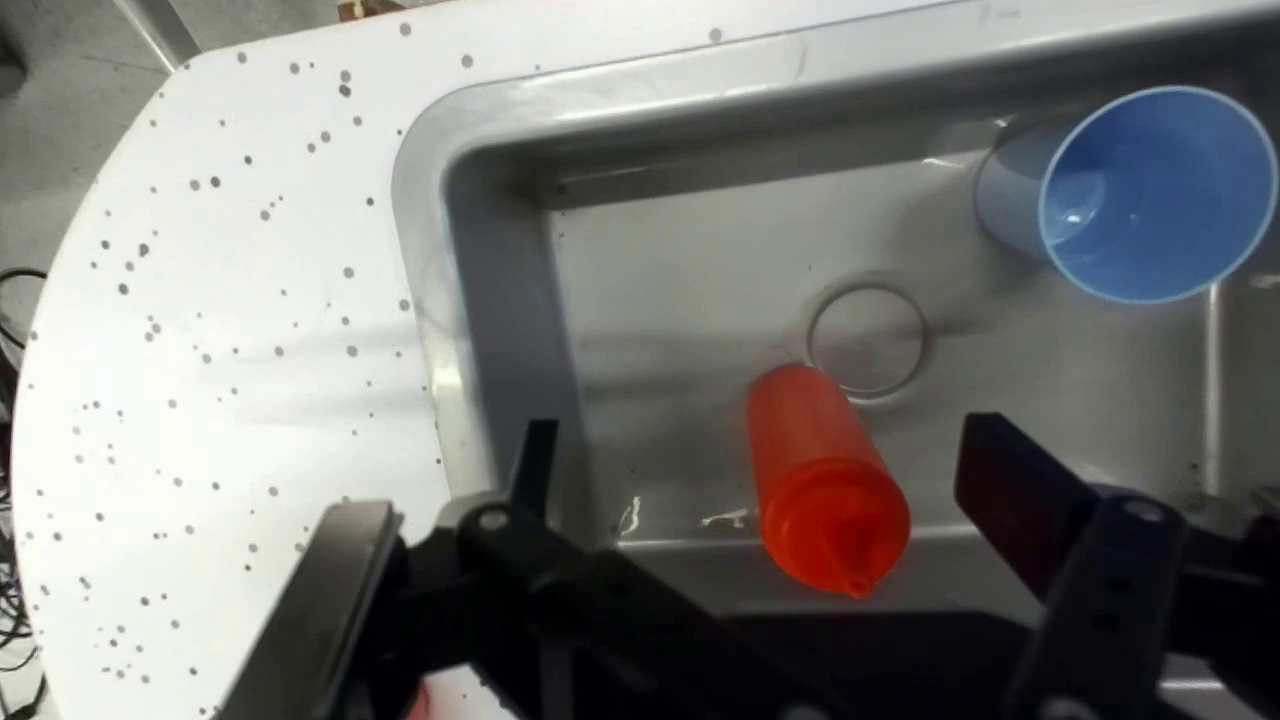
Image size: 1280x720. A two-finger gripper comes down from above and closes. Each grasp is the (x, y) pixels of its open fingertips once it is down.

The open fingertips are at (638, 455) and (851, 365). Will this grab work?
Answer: No

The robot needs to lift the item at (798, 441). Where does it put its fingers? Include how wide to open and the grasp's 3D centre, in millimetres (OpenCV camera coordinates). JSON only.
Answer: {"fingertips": [[721, 497], [933, 464]], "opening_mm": 55, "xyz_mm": [49, 32, 194]}

